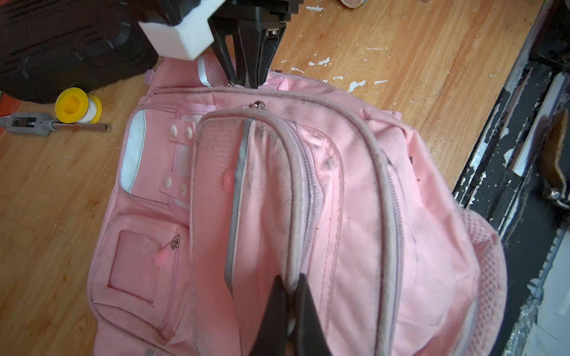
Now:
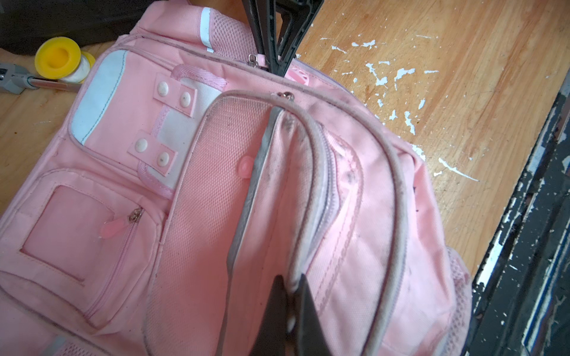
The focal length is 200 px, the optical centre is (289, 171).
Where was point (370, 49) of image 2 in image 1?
[325, 66]
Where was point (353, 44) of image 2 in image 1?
[310, 63]
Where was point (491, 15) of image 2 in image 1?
[439, 20]
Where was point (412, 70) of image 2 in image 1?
[363, 82]
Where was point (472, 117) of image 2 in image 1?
[418, 120]
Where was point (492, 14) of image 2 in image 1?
[439, 19]
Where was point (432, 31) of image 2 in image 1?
[381, 43]
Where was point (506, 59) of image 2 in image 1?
[451, 62]
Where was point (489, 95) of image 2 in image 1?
[434, 98]
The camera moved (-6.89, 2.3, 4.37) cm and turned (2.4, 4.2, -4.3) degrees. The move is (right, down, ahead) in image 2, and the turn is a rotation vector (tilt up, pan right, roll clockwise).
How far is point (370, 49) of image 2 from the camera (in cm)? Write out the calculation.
Match in image 1: (325, 66)
Lens distortion: small, but non-square pixels can throw off triangulation
Depth ≈ 27.9 cm
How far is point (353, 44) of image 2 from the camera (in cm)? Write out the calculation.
Match in image 1: (310, 63)
Lens distortion: small, but non-square pixels can throw off triangulation
Depth ≈ 28.1 cm
